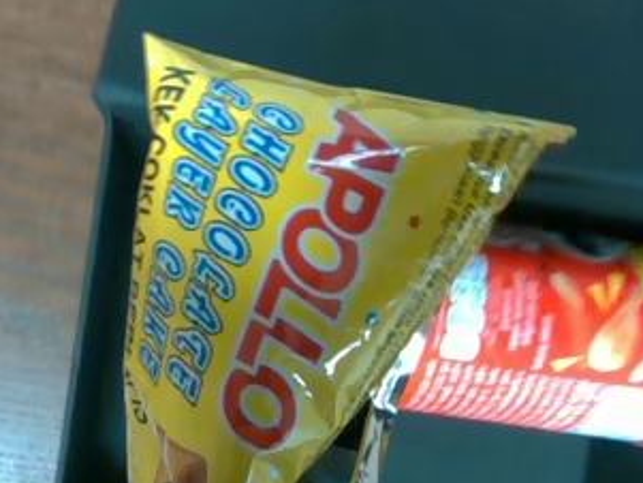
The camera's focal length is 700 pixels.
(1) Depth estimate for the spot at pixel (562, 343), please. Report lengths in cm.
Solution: That's 21.2 centimeters.
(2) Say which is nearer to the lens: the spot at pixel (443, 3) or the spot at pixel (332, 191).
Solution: That would be the spot at pixel (332, 191).
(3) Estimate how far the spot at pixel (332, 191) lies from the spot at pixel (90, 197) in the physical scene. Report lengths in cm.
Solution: I'd say 20.2 centimeters.
